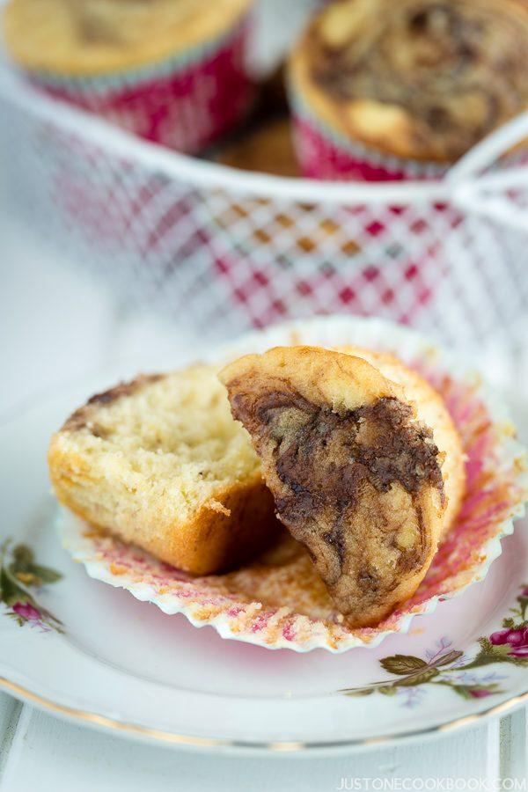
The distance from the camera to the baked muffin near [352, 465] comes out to 30.1 cm.
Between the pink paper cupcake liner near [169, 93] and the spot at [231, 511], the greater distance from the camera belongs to the pink paper cupcake liner near [169, 93].
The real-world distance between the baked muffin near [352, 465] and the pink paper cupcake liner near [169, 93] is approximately 22.0 cm.
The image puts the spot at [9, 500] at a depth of 34.4 cm.
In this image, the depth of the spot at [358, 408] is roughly 30.1 cm.
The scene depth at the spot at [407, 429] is 29.9 cm.
